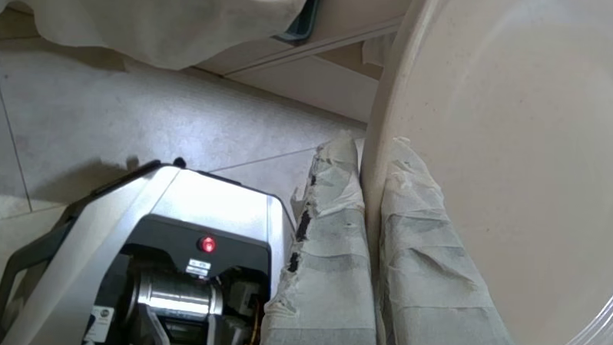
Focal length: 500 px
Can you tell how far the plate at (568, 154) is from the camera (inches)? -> The depth of the plate at (568, 154) is 6.8 inches.
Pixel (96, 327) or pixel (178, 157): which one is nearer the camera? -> In the depth comparison of pixel (96, 327) and pixel (178, 157), the closer one is pixel (96, 327).
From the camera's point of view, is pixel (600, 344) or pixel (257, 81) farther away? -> Checking pixel (257, 81) against pixel (600, 344), the farther from the camera turns out to be pixel (257, 81).
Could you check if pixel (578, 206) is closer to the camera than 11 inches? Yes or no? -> yes
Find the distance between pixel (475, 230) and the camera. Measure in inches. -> From the look of it, pixel (475, 230) is 6.5 inches from the camera.
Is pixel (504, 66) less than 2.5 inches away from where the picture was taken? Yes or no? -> no
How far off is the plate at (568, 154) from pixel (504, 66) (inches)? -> The real-world distance between pixel (504, 66) and the plate at (568, 154) is approximately 1.7 inches.
